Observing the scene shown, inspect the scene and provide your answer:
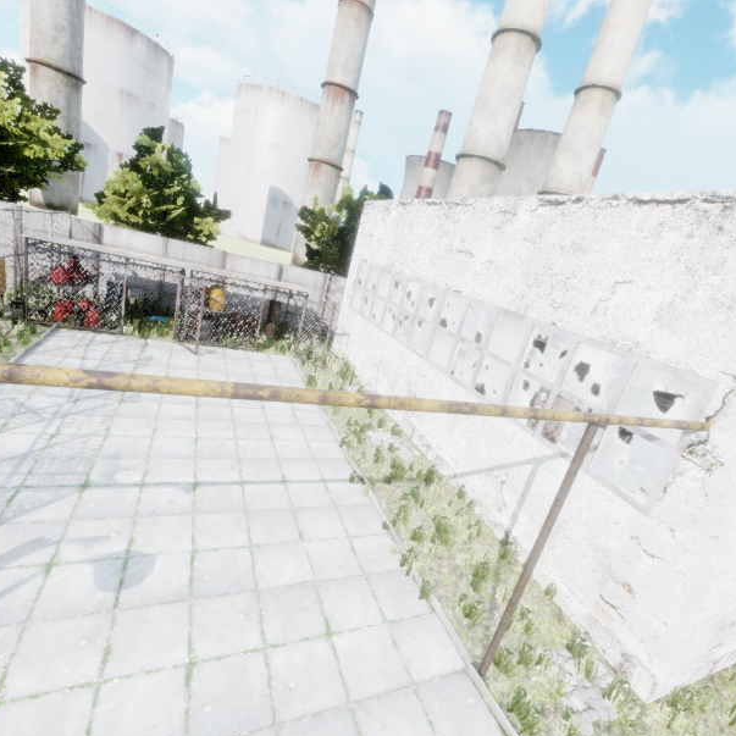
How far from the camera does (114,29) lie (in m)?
75.9

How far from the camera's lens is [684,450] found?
6130 millimetres

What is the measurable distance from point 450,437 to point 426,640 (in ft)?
19.3

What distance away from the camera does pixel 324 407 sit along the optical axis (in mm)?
14366

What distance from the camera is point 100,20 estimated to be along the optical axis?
74402 millimetres

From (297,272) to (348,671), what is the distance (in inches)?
820

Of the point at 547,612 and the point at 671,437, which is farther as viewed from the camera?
the point at 671,437

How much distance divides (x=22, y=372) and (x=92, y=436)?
27.8 ft

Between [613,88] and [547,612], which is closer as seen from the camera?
[547,612]

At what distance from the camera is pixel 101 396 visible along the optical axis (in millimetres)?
11354

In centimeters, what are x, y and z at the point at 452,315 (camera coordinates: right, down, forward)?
(524, -323, 2400)

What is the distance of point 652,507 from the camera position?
6490 millimetres

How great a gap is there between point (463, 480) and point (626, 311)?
235 inches

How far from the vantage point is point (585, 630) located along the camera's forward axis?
23.8 ft

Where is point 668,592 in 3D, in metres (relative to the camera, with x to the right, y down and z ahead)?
(4.82, 3.60, 6.12)

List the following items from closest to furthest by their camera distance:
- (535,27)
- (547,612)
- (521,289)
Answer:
1. (547,612)
2. (521,289)
3. (535,27)

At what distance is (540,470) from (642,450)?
1343 centimetres

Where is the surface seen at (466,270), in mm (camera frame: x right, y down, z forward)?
(2997, -2939, 11709)

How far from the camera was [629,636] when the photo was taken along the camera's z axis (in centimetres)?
657

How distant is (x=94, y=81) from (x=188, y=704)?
10622 cm

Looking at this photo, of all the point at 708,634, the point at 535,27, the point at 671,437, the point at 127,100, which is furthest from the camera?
the point at 127,100

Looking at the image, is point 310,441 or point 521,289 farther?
point 310,441

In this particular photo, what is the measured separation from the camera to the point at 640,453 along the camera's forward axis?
1776 cm
